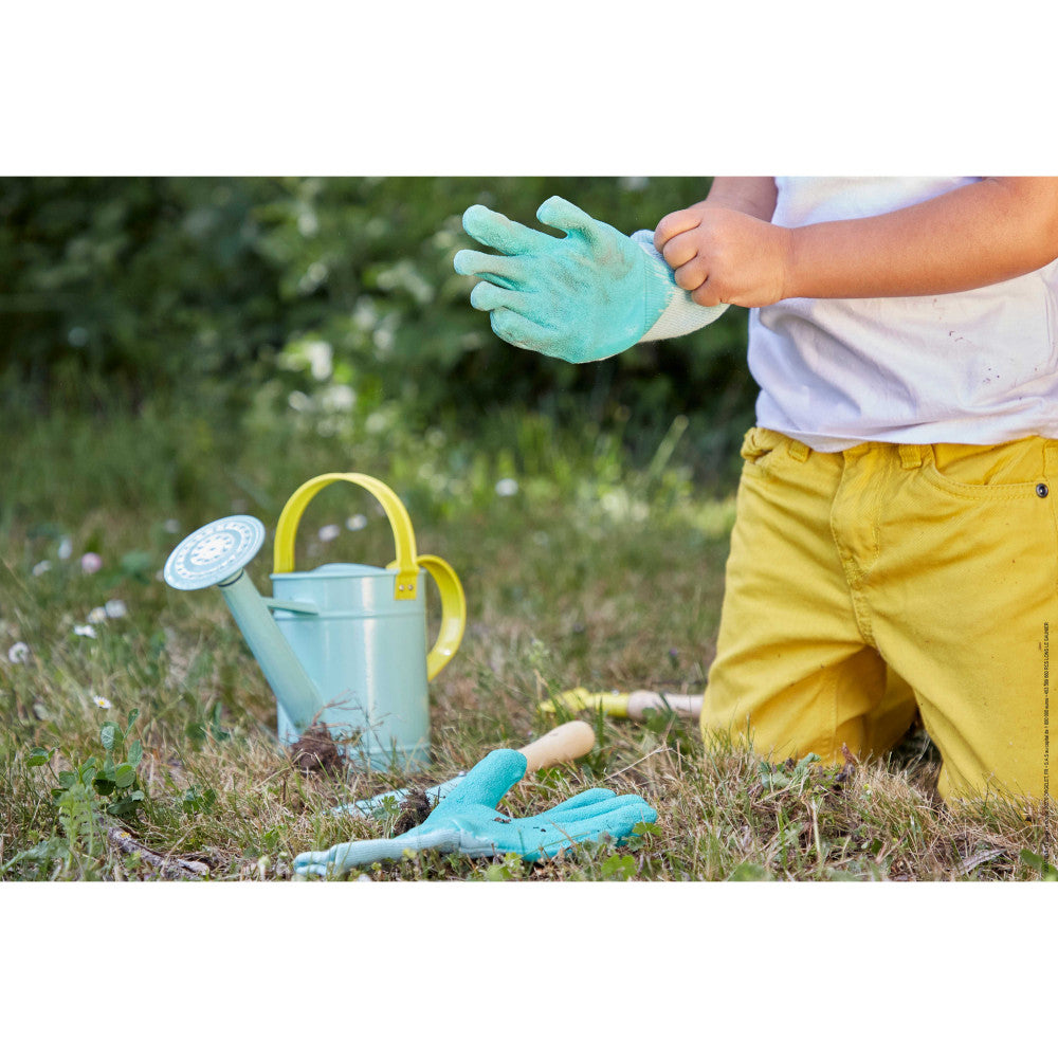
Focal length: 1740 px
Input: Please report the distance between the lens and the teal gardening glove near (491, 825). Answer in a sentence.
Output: Along the camera's viewing axis, the teal gardening glove near (491, 825) is 845 mm out.
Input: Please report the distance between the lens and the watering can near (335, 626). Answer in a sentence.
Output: Along the camera's viewing axis, the watering can near (335, 626) is 979 mm out.
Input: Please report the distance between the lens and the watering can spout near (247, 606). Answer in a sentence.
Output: Along the camera's viewing axis, the watering can spout near (247, 606) is 935 mm out.
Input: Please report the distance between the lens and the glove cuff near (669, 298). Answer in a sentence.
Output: Along the camera's viewing axis, the glove cuff near (669, 298) is 849 mm out.
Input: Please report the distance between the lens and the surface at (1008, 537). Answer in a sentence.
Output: Along the camera's viewing axis, the surface at (1008, 537) is 907 mm out.
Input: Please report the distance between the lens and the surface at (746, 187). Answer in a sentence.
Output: Along the camera's viewing axis, the surface at (746, 187) is 1001 mm out.
